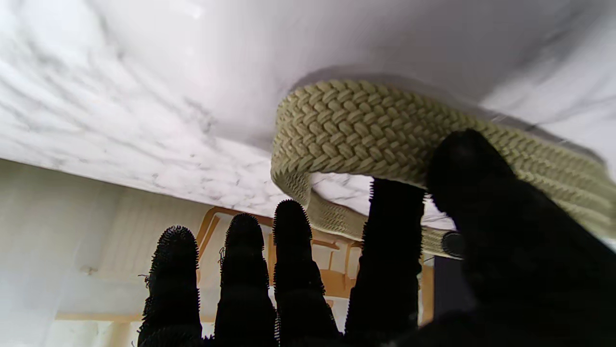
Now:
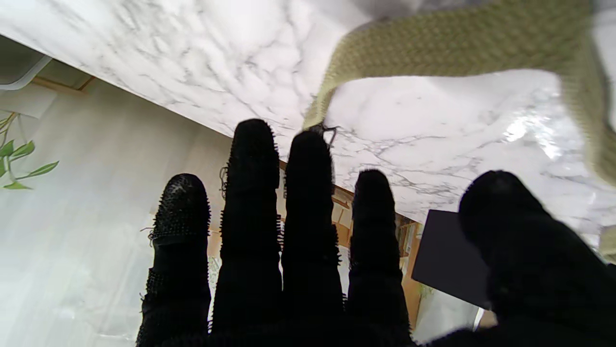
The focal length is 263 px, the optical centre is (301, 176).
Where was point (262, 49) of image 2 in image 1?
[21, 14]
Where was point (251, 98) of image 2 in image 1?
[122, 132]
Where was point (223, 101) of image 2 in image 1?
[100, 147]
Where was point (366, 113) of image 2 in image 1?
hidden
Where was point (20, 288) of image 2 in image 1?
out of view
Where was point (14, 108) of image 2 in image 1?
out of view
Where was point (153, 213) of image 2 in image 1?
[61, 318]
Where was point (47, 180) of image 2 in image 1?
out of view
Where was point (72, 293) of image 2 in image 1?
out of view
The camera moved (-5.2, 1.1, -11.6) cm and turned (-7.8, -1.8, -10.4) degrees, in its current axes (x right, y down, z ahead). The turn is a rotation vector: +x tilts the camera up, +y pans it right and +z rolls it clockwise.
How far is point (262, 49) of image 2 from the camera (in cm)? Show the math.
Match in image 1: (21, 14)
Lens distortion: too large to triangulate
Depth: about 19.8 cm
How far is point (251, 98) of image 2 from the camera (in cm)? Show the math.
Match in image 1: (122, 132)
Lens distortion: small
Corrected for the turn = (122, 132) rotated by (7.8, 1.8, 10.4) degrees = (141, 64)
Parallax in x = 141 - 251 = -110 px
Pixels from centre = 141 - 301 = -160 px
Depth = (focal length * move right - pixels from centre * move ahead) / parallax = (263 * (-5.2) - (-160) * (-11.6)) / (-110) = (-1367.6 - 1856) / (-110) = -3223.6 / (-110) = 29.3 cm
